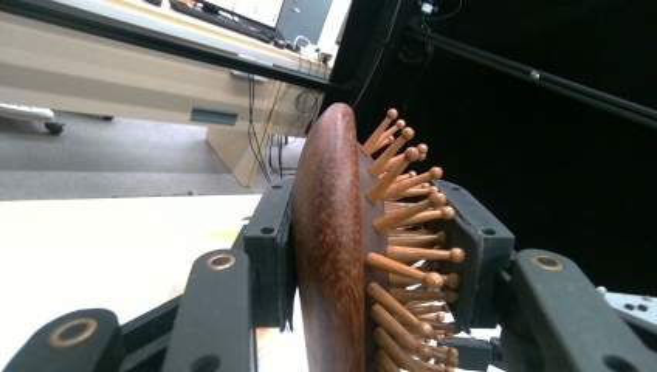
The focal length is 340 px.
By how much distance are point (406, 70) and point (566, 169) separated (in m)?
0.744

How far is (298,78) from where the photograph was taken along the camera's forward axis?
128.2cm

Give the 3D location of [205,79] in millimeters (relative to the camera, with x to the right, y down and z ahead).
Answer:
(-517, -443, 1397)

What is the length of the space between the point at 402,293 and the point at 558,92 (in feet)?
3.878

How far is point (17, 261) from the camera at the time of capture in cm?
30.9

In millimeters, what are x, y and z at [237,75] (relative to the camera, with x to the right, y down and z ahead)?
(-399, -483, 1461)

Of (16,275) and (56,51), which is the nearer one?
(16,275)

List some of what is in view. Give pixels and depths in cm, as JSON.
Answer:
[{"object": "brush", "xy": [330, 256], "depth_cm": 7.1}]

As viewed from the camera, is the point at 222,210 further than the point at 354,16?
No

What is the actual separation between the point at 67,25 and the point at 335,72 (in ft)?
2.973

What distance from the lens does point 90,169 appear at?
1476 mm

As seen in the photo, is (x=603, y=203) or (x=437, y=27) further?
(x=437, y=27)

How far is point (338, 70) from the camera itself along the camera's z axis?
1420 mm

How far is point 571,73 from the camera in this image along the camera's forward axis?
101.8 cm

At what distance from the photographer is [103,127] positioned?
1.803 m

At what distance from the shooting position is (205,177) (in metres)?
1.776

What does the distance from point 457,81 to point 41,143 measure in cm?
182.1

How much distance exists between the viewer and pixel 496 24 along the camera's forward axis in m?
1.187
